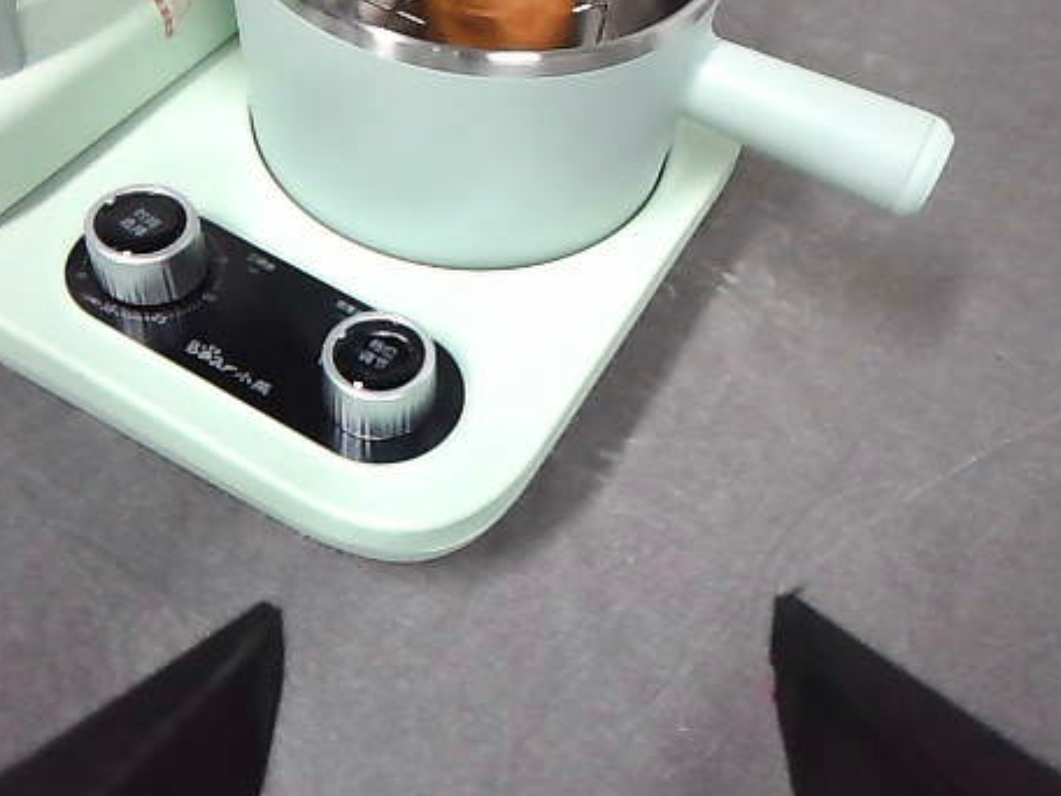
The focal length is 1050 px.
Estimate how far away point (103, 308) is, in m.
0.316
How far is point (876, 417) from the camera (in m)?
0.400
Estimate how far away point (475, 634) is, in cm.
33.2
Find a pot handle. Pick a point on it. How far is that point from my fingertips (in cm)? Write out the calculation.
Where the fingertips would meet: at (534, 634), depth ≈ 12.3 cm
Pot handle: at (866, 143), depth ≈ 31.4 cm
Forward = object depth − fingertip depth = 31.4 − 12.3 = 19.1 cm
Right of the fingertips ≈ 10.1 cm
Down from the fingertips ≈ -10.1 cm
Total distance = √(forward² + right² + down²) = √(19.1² + 10.1² + (-10.1)²) = 23.9 cm
